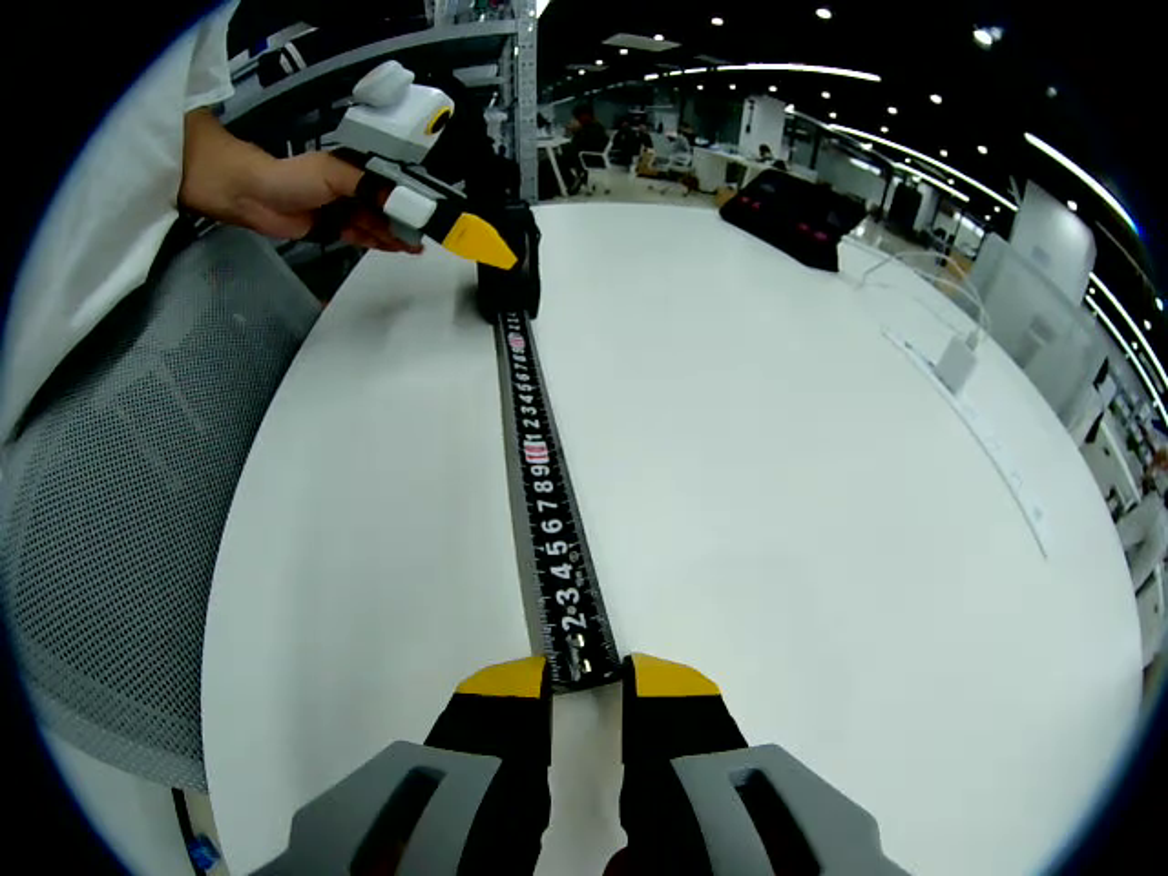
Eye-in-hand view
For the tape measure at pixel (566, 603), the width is 25 mm.
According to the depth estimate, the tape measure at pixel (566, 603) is 122 mm from the camera.
